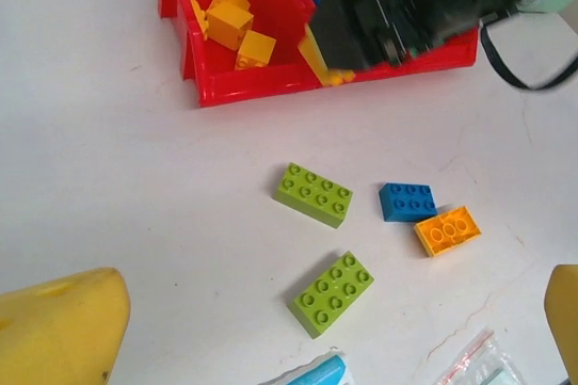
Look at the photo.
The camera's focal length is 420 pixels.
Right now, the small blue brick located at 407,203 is 30.9 centimetres from the gripper tips.
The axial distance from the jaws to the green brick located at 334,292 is 16.6 centimetres.
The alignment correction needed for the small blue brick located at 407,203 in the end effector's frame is 7.0 centimetres to the right and 15.7 centimetres down.
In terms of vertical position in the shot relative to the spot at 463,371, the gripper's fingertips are further up.
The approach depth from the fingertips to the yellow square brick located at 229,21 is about 36.9 centimetres.
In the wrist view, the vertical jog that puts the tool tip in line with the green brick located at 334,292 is 17.6 centimetres down.
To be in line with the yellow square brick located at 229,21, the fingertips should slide 10.7 centimetres to the left.
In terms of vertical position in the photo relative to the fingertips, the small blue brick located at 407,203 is further up.
